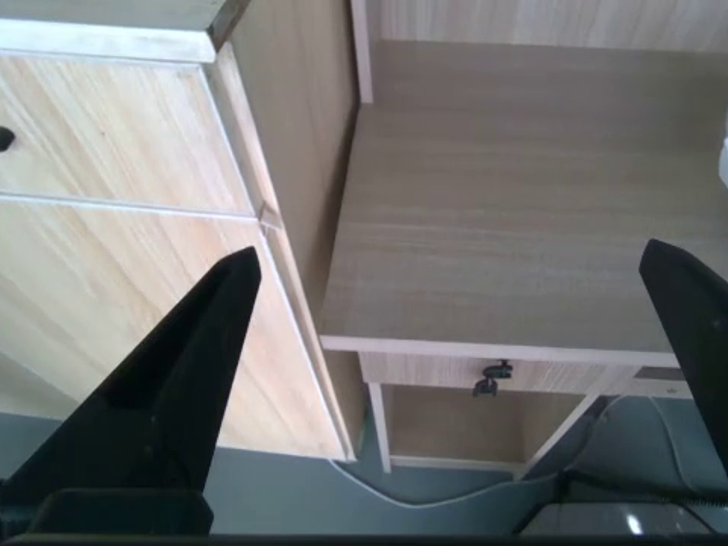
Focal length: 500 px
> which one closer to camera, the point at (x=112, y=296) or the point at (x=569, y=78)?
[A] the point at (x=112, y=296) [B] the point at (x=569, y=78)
[A] the point at (x=112, y=296)
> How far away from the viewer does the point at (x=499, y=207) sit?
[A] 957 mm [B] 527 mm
[B] 527 mm
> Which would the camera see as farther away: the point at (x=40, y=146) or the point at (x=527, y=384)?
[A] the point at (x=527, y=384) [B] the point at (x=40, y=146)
[A] the point at (x=527, y=384)
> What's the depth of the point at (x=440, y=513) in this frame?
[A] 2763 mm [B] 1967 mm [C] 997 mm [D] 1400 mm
[C] 997 mm
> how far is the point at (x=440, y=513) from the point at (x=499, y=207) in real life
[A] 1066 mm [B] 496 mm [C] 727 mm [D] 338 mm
[C] 727 mm
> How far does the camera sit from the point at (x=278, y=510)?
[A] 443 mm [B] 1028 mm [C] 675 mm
[B] 1028 mm
